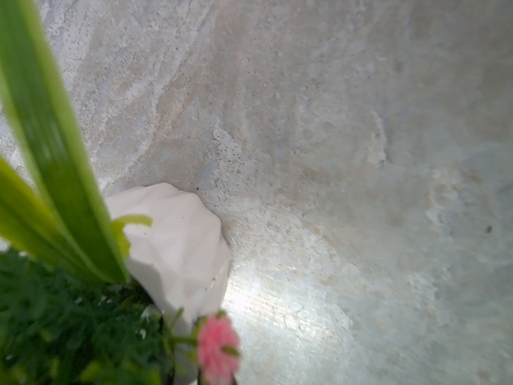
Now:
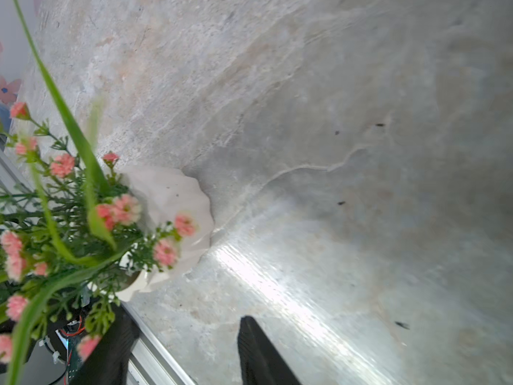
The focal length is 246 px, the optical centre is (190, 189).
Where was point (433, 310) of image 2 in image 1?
out of view
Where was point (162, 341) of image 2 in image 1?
out of view
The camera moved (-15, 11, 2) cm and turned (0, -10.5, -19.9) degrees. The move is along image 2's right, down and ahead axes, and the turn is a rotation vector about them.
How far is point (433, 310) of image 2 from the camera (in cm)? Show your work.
In image 1: out of view, so can't triangulate
Estimated depth ≈ 14.0 cm
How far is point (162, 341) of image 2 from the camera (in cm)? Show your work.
In image 1: out of view, so can't triangulate
Estimated depth ≈ 24.0 cm
